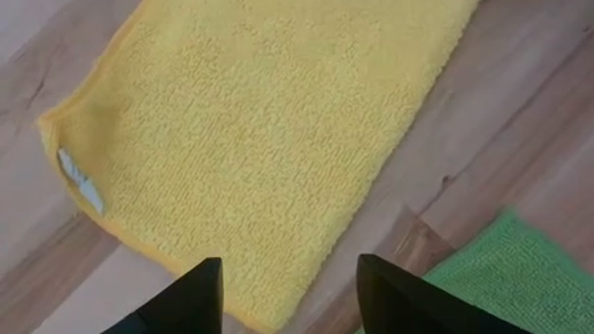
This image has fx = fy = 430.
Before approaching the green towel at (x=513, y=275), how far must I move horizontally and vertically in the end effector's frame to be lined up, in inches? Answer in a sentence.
It's 4.4 inches right and 1.7 inches down.

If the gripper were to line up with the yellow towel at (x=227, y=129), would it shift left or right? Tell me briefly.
My answer: left.

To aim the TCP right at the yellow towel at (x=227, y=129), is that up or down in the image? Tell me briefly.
Up, in its own frame.

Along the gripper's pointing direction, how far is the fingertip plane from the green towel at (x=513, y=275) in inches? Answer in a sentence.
It's 3.0 inches.

